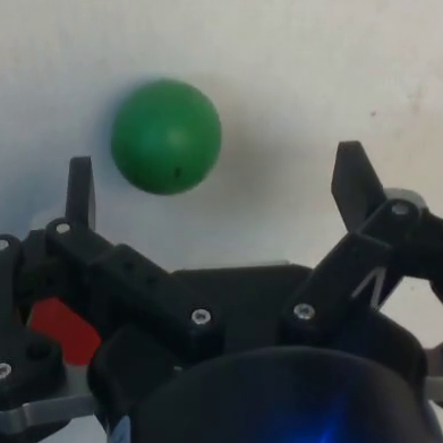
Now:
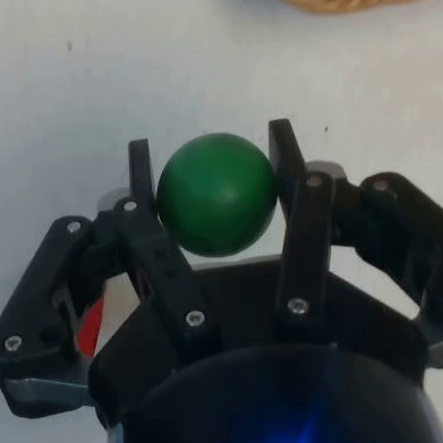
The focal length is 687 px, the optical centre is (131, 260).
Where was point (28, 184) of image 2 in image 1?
[35, 135]
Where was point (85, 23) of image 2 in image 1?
out of view
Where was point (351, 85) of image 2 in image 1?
out of view
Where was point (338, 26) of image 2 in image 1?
out of view
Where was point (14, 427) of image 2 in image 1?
out of view
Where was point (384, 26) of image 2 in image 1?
out of view
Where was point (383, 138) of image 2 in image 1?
out of view
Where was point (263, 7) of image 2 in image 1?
out of view
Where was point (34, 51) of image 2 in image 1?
out of view
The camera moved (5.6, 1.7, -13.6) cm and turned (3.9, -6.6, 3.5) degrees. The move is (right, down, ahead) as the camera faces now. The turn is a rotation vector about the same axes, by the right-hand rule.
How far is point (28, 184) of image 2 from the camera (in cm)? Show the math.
Match in image 1: (35, 135)
Lens distortion: small
Corrected for the turn = (35, 135) rotated by (-3.9, 6.6, -3.5) degrees = (109, 187)
Shift in x = 109 − 28 = 81 px
Pixels from centre = 109 − 131 = -22 px
Depth = (focal length × move right − pixels from centre × move ahead) / shift = (687 × 5.6 − (-22) × (-13.6)) / 81 = (3847.2 − 299.2) / 81 = 3548 / 81 = 43.8 cm
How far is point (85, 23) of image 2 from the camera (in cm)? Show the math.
Match in image 1: out of view, so can't triangulate
Depth by eye ≈ 37.6 cm
